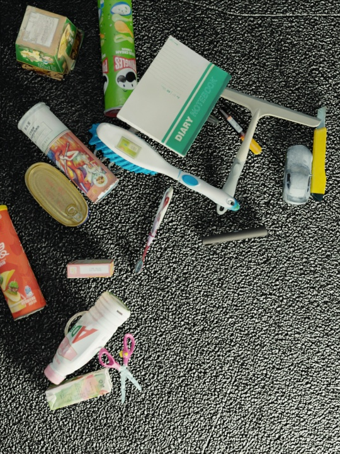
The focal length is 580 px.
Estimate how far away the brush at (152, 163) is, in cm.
111.9
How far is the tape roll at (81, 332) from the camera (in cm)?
114.6
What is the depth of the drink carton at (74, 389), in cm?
112.1
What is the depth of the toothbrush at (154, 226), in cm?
115.5
